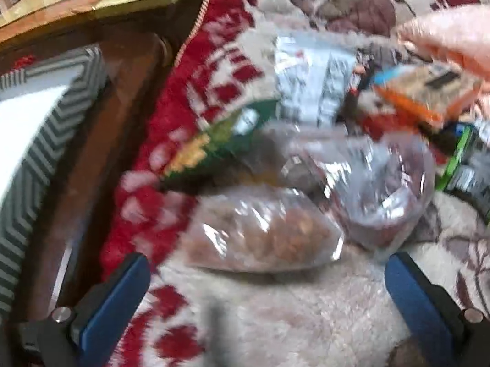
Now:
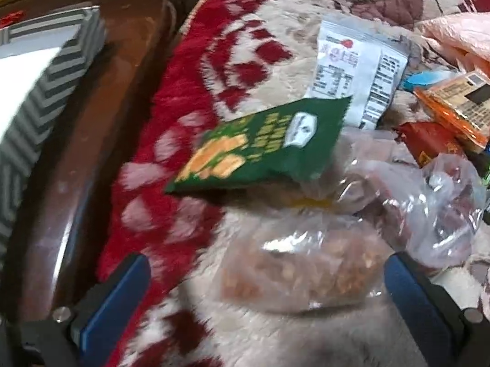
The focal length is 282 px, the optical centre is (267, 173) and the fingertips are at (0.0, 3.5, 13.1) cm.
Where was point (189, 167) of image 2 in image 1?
[171, 166]
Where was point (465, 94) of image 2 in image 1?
[424, 83]
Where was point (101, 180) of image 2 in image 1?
[105, 188]
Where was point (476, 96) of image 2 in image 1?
[436, 83]
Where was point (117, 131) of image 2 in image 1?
[118, 148]
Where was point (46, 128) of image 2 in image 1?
[61, 148]
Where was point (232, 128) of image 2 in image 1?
[204, 133]
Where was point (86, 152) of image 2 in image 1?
[93, 166]
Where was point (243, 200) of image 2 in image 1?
[211, 188]
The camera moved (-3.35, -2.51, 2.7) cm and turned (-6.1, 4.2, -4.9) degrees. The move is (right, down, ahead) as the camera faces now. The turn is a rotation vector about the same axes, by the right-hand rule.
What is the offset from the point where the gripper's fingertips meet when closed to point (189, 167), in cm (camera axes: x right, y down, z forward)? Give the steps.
In image 1: (171, 166)
Lens distortion: small
Corrected for the turn = (171, 166) rotated by (6.1, -4.2, 4.9) degrees = (149, 126)
Shift in y = 126 − 167 = -41 px
Pixels from centre = 126 − 173 = -47 px
Depth = (focal length × move down − pixels from centre × move ahead) / shift = (282 × (-2.51) − (-47) × 2.7) / (-41) = (-707.82 − (-126.9)) / (-41) = -580.92 / (-41) = 14.2 cm
Right of the camera = (x − centre x) × depth / focal length = (189 − 267) × 14.2 / 282 = -3.9 cm
Down from the camera = (y − centre y) × depth / focal length = (167 − 173) × 14.2 / 282 = -0.3 cm
Offset = (right, down, depth) − fingertips = (-3.9, -0.3, 14.2) − (0.0, 3.5, 13.1) = (-3.9, -3.8, 1.1) cm
Would closing now pinch that exact spot? no
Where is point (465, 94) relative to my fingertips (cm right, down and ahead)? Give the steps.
In image 1: (424, 83)
Lens distortion: too large to triangulate
Depth ≈ 17.9 cm
Right of the camera ≈ 15.9 cm
Down from the camera ≈ -6.4 cm
Offset = (right, down, depth) − fingertips = (15.9, -6.4, 17.9) − (0.0, 3.5, 13.1) = (15.9, -9.9, 4.8) cm
Would closing now pinch that exact spot? no
